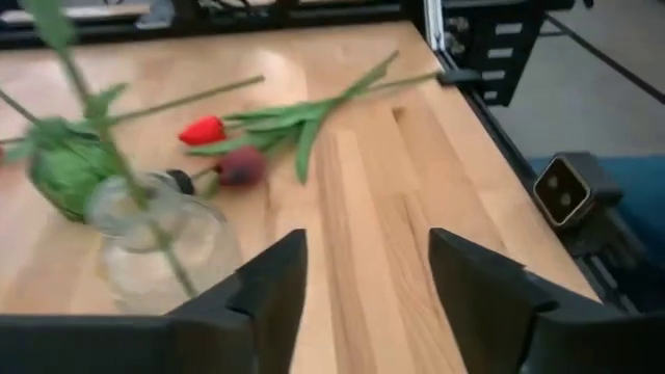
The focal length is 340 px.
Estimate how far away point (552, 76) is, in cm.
198.1
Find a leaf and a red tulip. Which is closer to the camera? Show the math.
Leaf: at (54, 27), depth ≈ 16.0 cm
Red tulip: at (204, 133), depth ≈ 33.4 cm
Depths: 16.0 < 33.4
Closer: leaf
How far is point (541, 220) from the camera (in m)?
0.281
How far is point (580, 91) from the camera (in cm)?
186.2
